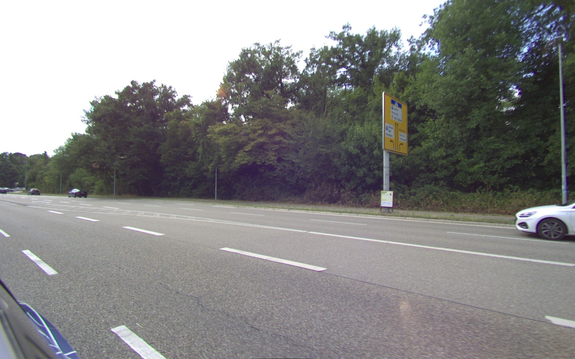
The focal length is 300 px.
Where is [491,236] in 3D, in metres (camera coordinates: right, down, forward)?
(6.49, 1.75, 9.29)

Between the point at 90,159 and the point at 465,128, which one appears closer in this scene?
the point at 465,128

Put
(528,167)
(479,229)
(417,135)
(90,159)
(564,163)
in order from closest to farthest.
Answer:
(479,229), (564,163), (528,167), (417,135), (90,159)

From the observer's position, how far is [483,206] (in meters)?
17.0

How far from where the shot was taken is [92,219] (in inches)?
586

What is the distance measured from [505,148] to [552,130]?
9.51 ft

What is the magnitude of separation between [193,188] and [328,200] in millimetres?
25417

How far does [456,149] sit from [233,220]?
15.5m

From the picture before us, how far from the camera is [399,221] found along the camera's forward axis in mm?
13707

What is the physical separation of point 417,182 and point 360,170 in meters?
4.13

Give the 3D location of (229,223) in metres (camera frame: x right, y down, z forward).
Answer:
(-2.32, 1.89, 12.86)

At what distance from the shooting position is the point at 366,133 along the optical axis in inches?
865

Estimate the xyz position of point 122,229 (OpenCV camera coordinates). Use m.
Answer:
(-5.80, 1.81, 10.79)

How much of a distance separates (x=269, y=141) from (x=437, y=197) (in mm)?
17029

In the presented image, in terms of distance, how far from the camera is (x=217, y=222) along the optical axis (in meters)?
13.4

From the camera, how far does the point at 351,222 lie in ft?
44.5

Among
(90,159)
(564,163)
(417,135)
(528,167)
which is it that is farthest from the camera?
(90,159)

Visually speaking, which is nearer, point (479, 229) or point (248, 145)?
point (479, 229)

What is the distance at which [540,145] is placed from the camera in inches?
672

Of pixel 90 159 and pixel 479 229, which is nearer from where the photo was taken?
pixel 479 229

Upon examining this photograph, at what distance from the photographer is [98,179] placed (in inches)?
2627

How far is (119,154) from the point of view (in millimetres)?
46214

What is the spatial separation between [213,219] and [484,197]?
15.6m
